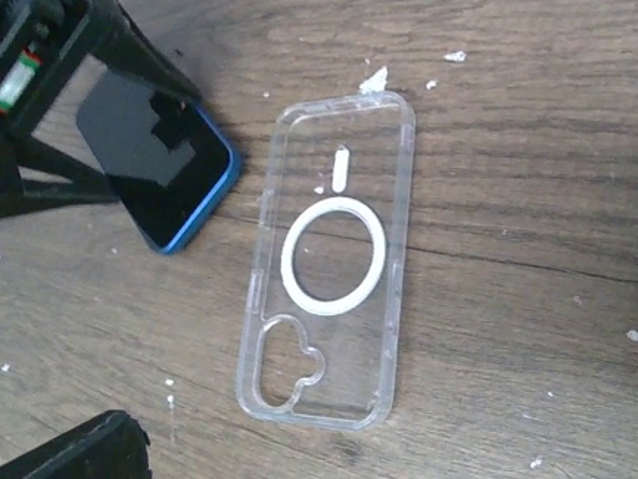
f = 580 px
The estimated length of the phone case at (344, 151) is 157 millimeters.
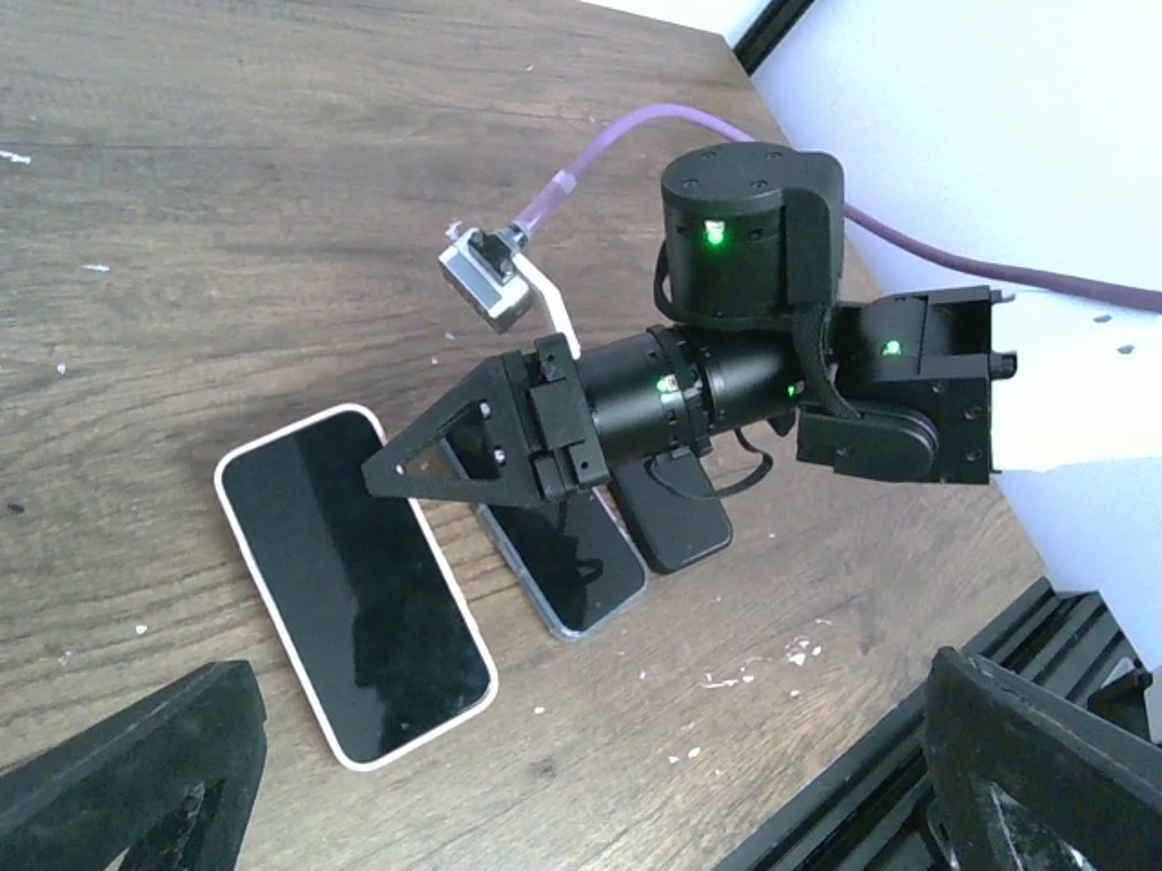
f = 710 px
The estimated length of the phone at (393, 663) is 152 millimeters.
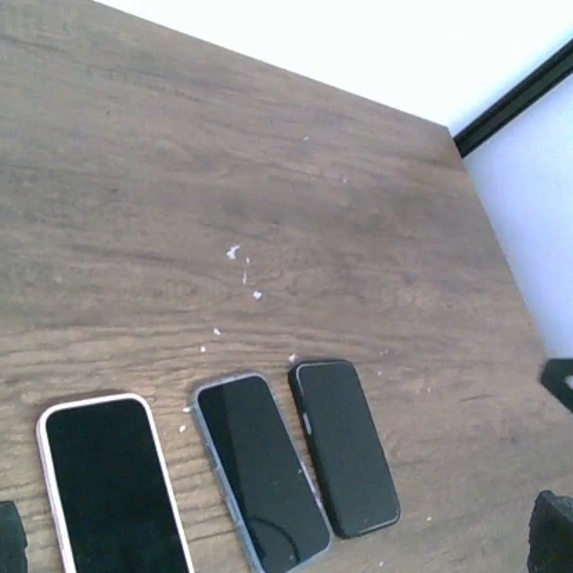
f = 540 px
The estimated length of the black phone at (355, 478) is 151 millimeters.
